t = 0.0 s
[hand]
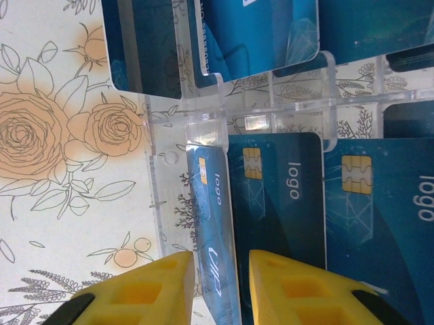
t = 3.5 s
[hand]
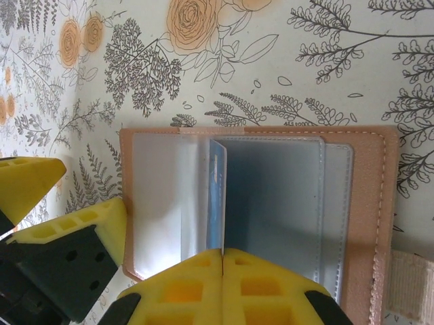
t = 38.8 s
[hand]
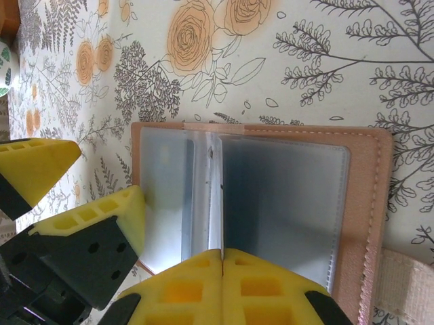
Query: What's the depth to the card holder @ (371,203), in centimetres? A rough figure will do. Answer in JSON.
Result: {"answer_cm": 9}
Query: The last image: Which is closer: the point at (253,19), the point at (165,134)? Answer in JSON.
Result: {"answer": "point at (253,19)"}
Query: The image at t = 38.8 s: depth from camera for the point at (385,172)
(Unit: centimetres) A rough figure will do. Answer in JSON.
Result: {"answer_cm": 9}
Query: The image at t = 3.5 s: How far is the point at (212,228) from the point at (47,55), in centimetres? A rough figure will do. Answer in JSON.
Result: {"answer_cm": 25}
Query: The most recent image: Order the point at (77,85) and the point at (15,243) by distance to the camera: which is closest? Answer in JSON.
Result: {"answer": "point at (15,243)"}
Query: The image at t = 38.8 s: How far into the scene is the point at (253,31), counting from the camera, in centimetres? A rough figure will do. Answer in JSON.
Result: {"answer_cm": 12}
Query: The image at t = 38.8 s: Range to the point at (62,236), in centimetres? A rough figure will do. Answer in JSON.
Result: {"answer_cm": 12}
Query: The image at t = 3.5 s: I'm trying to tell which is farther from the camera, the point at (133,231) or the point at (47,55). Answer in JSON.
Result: {"answer": "point at (47,55)"}
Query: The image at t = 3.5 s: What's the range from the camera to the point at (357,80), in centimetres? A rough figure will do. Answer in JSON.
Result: {"answer_cm": 10}
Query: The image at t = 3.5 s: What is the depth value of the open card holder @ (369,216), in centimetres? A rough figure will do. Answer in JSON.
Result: {"answer_cm": 9}
